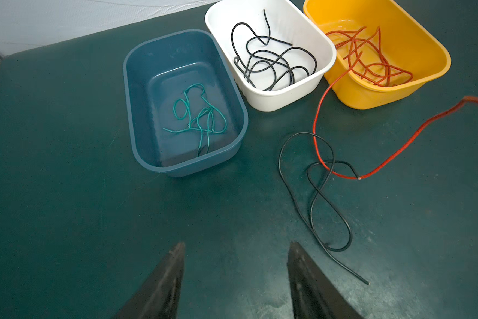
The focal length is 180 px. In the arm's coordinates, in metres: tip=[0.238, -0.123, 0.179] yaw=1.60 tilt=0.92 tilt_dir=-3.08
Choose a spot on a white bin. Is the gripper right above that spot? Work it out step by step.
White bin: pixel (282, 102)
Spot straight below the gripper: (238, 249)
Gap right in the image ≈ 0.078 m
Gap up in the image ≈ 0.204 m
Image right, in the arm's axes = (cos(yaw), sin(yaw)) = (cos(1.60), sin(1.60)) = (-0.029, 1.000)
Image up, in the arm's axes = (-sin(yaw), cos(yaw)) = (-1.000, -0.029)
Move = gap right × image right + gap up × image up = 0.078 × (-0.029, 1.000) + 0.204 × (-1.000, -0.029) = (-0.206, 0.072) m
New position = tip + move = (0.238, -0.123) + (-0.206, 0.072) = (0.032, -0.051) m
Length of the move = √((-0.206)² + 0.072²) = 0.218 m
Lined up (within 0.02 m)? 0.218 ≥ 0.02, so no
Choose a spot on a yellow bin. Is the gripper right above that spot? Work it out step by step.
Yellow bin: pixel (372, 99)
Spot straight below the gripper: (238, 249)
Gap right in the image ≈ 0.219 m
Gap up in the image ≈ 0.196 m
Image right, in the arm's axes = (cos(yaw), sin(yaw)) = (cos(1.60), sin(1.60)) = (-0.029, 1.000)
Image up, in the arm's axes = (-sin(yaw), cos(yaw)) = (-1.000, -0.029)
Move = gap right × image right + gap up × image up = 0.219 × (-0.029, 1.000) + 0.196 × (-1.000, -0.029) = (-0.202, 0.213) m
New position = tip + move = (0.238, -0.123) + (-0.202, 0.213) = (0.036, 0.090) m
Length of the move = √((-0.202)² + 0.213²) = 0.294 m
Lined up (within 0.02 m)? 0.294 ≥ 0.02, so no
